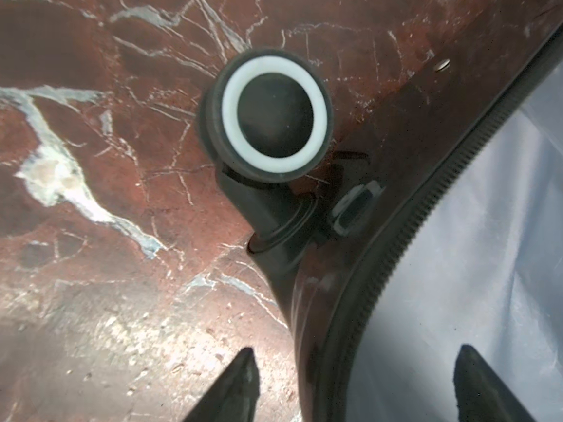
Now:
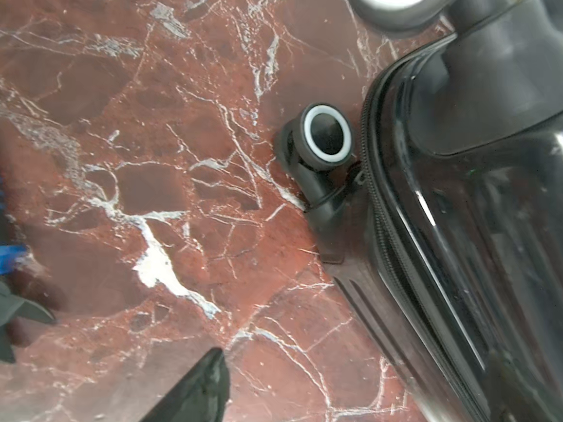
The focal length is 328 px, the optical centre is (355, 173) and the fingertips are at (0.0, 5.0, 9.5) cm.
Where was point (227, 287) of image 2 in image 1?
[178, 216]
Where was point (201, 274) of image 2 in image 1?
[135, 194]
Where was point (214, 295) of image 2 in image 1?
[156, 225]
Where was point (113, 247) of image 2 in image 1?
out of view
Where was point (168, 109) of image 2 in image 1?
out of view
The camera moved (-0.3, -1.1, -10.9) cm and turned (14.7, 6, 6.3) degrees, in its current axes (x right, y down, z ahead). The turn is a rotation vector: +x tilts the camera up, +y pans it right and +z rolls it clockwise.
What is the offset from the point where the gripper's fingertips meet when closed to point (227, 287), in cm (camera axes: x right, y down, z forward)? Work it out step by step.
Match in image 1: (178, 216)
Lens distortion: small
Corrected for the turn = (178, 216) rotated by (-14.7, -6, -6.3) degrees = (125, 338)
Disparity in x = 125 - 227 = -102 px
Pixels from centre = 125 - 355 = -230 px
Depth = (focal length * move right - pixels from centre * move ahead) / disparity = (328 * (-0.3) - (-230) * (-10.9)) / (-102) = (-98.4 - 2507) / (-102) = -2605.4 / (-102) = 25.5 cm
Right of the camera ~ -10.0 cm
Down from the camera ~ 8.3 cm
Offset = (right, down, depth) - fingertips = (-10.0, 8.3, 25.5) - (0.0, 5.0, 9.5) = (-10.0, 3.3, 16.0) cm
Between the fingers? no
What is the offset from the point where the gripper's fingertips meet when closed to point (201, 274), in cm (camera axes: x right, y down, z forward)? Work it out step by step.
Match in image 1: (135, 194)
Lens distortion: small
Corrected for the turn = (135, 194) rotated by (-14.7, -6, -6.3) degrees = (74, 318)
Disparity in x = 74 - 201 = -127 px
Pixels from centre = 74 - 355 = -281 px
Depth = (focal length * move right - pixels from centre * move ahead) / disparity = (328 * (-0.3) - (-281) * (-10.9)) / (-127) = (-98.4 - 3062.9) / (-127) = -3161.3 / (-127) = 24.9 cm
Right of the camera ~ -11.7 cm
Down from the camera ~ 7.2 cm
Offset = (right, down, depth) - fingertips = (-11.7, 7.2, 24.9) - (0.0, 5.0, 9.5) = (-11.7, 2.2, 15.4) cm
Between the fingers? no
